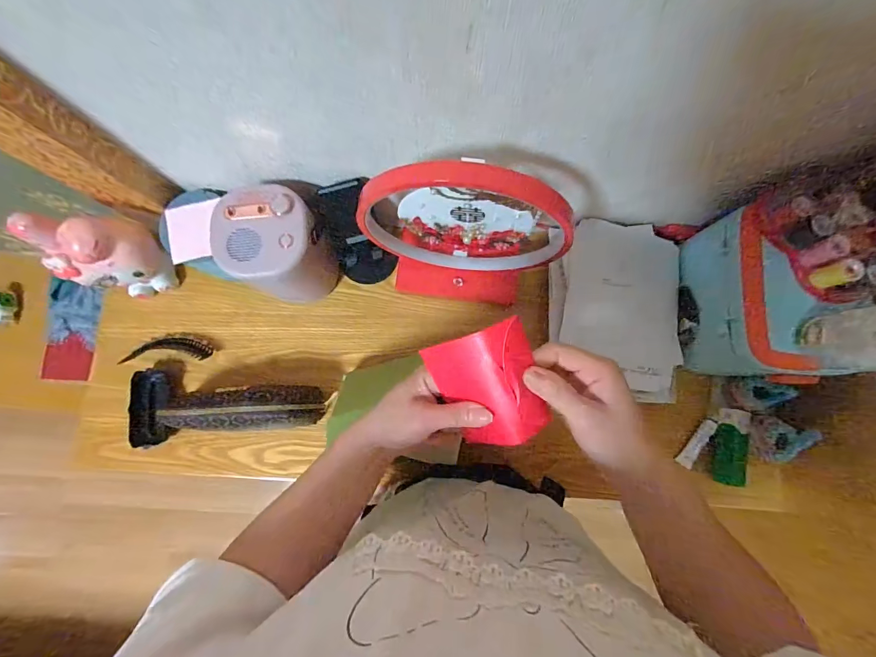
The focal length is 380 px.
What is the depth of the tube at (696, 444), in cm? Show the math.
Endpoints: (713, 418), (682, 466)
True size ~ 8.3 cm
Size in pixels = sqrt((713 - 682)**2 + (466 - 418)**2) = 57 px
Depth = focal length * true size / size in pixels = 380 * 8.3 / 57 = 55.3 cm
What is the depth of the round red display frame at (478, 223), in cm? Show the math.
Endpoints: (356, 215), (573, 241)
True size ~ 27.5 cm
Size in pixels = sqrt((573 - 356)**2 + (241 - 215)**2) = 219 px
Depth = focal length * true size / size in pixels = 380 * 27.5 / 219 = 47.7 cm
